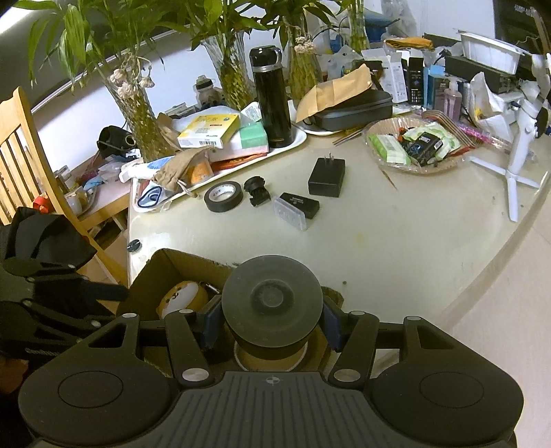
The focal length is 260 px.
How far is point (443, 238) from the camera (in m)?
0.328
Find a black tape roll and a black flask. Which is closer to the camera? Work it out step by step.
Black tape roll: pixel (224, 196), depth ≈ 49.4 cm
Black flask: pixel (267, 65), depth ≈ 43.7 cm
Depths: 43.7 < 49.4
Closer to the camera: black flask
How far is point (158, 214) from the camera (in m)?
0.501
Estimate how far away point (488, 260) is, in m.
0.284
